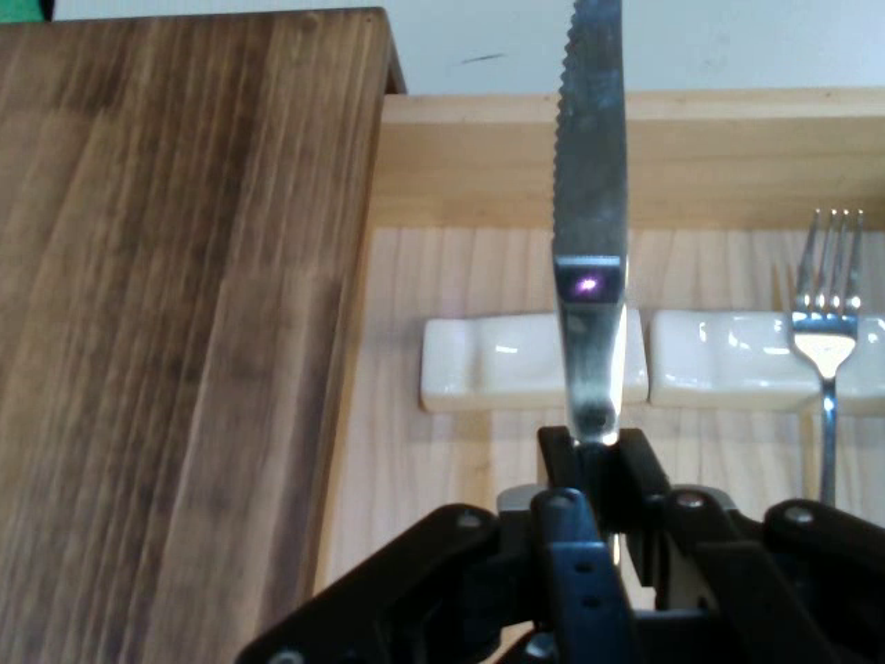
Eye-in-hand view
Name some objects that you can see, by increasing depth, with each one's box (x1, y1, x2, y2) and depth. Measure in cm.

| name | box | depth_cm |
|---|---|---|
| silver fork | [791, 210, 863, 506] | 37.4 |
| white ceramic cutlery rest | [650, 311, 885, 416] | 37.6 |
| light wooden drawer | [317, 90, 885, 588] | 39.0 |
| white ceramic cutlery rest | [420, 310, 649, 411] | 39.2 |

